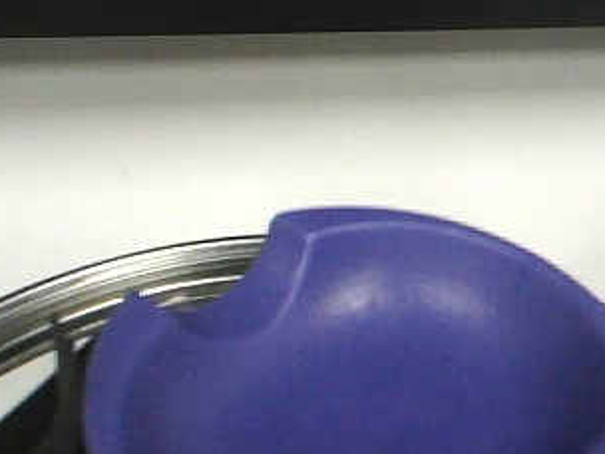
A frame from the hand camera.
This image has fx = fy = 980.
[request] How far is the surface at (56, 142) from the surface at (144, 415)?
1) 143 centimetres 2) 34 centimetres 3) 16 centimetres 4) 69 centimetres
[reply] 2
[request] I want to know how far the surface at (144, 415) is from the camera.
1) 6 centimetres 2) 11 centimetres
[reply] 2
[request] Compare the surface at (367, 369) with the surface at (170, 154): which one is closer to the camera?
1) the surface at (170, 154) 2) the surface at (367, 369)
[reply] 2
